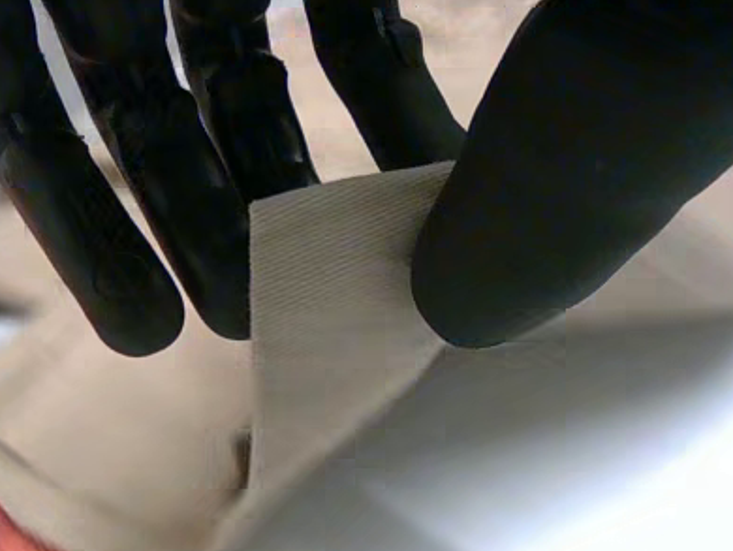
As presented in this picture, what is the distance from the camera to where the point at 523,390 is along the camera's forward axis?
0.241m

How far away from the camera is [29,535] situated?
23.0cm

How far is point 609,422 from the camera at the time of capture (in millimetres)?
227

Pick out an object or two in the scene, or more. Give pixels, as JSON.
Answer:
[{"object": "tan shorts", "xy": [326, 320]}]

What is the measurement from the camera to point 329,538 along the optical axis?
0.694ft

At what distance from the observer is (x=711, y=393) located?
22.8 centimetres

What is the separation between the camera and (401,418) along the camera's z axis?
9.45 inches

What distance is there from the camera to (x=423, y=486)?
0.722 ft

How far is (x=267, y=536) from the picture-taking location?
0.707 feet
